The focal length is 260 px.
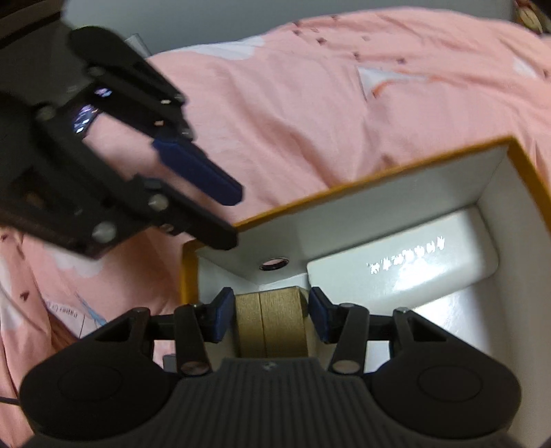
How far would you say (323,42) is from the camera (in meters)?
0.322

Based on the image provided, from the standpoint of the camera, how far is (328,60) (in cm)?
22.6

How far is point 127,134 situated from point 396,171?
245mm

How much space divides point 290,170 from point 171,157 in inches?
4.44

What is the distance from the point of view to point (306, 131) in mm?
200

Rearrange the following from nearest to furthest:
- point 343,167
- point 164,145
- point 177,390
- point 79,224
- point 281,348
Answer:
point 177,390, point 79,224, point 164,145, point 281,348, point 343,167

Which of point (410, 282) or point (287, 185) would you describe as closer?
point (410, 282)

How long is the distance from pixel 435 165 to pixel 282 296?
0.372ft

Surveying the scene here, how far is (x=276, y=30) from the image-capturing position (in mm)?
360

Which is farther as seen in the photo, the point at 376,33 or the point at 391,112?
the point at 376,33

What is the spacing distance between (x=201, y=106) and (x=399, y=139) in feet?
0.588

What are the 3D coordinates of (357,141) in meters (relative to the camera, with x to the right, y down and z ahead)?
(0.069, -0.074, 0.191)

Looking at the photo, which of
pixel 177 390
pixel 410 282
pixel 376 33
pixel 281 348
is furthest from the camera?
pixel 376 33

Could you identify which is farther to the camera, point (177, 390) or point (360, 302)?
point (360, 302)

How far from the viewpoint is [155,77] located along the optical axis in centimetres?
11.8

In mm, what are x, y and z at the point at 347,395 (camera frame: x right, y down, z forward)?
(16, 34, 45)

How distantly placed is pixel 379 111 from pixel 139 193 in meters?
0.196

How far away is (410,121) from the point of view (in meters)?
0.178

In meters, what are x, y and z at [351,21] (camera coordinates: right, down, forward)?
(0.137, -0.363, 0.315)

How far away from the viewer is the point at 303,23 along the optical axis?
13.55 inches

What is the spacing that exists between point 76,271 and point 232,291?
179 mm

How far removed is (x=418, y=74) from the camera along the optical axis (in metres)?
0.221

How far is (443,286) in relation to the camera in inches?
6.38
